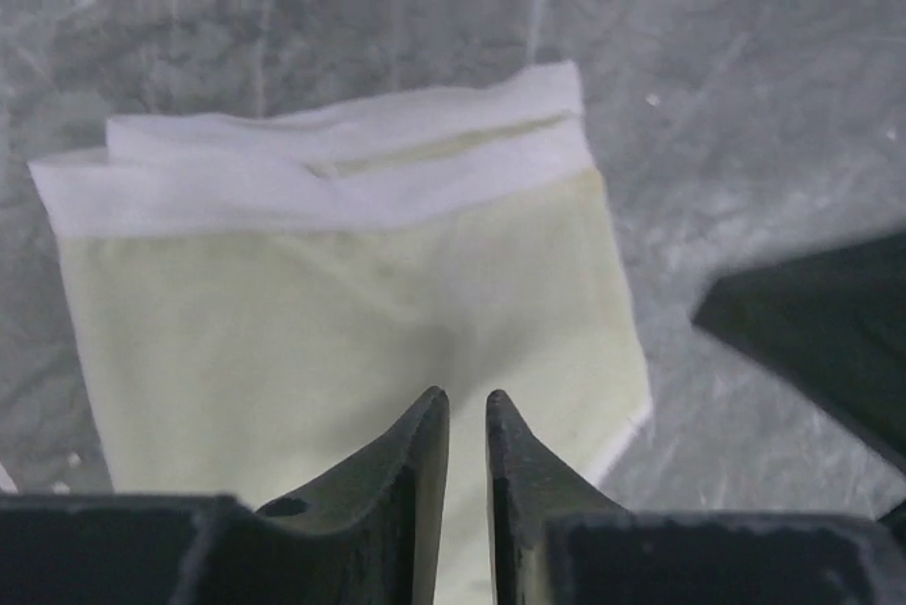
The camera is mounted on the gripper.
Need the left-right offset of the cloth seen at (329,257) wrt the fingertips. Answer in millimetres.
left 37 mm

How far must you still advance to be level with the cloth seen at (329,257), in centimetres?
3.2 cm

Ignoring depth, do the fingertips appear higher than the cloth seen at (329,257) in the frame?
no

